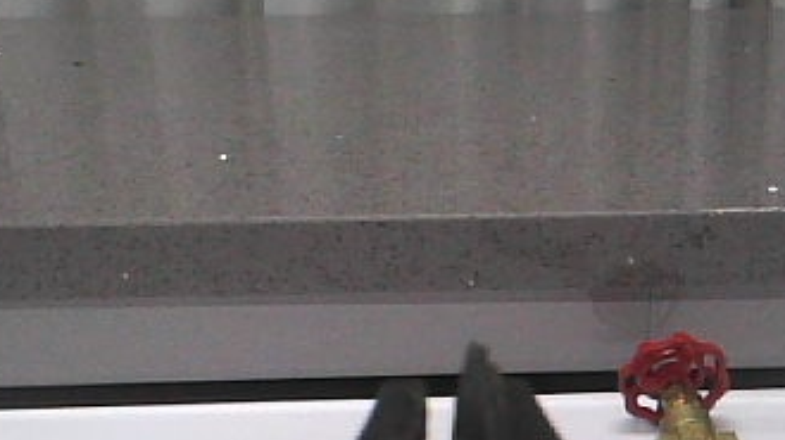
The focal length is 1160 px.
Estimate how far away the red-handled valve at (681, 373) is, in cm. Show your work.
Physical size ≈ 4.9 cm
Endpoints: (622, 390), (725, 361)
Size in the image = sqrt((725 - 622)^2 + (390 - 361)^2) = 107 px
Depth = focal length * physical size / size in the image = 1160 * 4.9 / 107 = 53.1 cm
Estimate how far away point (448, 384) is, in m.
0.588
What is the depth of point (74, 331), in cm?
57.6
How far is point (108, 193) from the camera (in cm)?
60.0
